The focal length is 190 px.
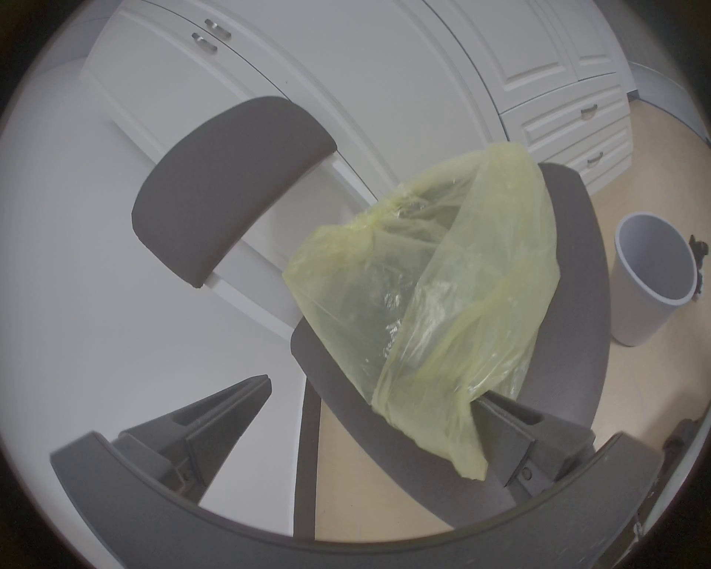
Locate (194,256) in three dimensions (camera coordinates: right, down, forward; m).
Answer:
(-0.237, -0.043, 0.230)

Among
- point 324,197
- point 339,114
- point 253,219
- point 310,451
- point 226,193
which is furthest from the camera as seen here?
point 310,451

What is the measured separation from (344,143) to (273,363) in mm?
757

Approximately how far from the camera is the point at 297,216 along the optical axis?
20.14 inches

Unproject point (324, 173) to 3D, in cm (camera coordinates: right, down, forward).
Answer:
(-7.6, -27.3, 42.6)

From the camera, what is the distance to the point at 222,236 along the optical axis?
0.255 metres

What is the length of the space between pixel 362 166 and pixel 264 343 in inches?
27.26

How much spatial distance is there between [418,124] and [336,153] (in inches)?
8.10

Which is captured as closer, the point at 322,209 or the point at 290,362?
the point at 322,209

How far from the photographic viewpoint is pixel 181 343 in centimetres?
43.9

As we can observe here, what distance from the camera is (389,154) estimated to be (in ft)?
1.327

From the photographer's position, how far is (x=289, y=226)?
534 mm

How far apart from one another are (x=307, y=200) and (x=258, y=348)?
55.1cm

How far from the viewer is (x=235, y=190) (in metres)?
0.253

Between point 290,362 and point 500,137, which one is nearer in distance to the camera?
point 500,137

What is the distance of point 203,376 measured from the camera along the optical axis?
45.0cm

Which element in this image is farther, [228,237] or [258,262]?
[258,262]

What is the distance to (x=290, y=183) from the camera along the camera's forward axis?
307mm

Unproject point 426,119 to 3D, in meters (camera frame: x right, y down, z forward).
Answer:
(0.165, -0.383, 0.341)

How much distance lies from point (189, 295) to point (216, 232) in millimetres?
459

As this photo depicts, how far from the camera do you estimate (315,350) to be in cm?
24.7

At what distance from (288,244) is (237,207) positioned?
0.317 m

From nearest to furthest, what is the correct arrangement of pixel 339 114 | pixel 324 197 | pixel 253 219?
pixel 253 219
pixel 339 114
pixel 324 197
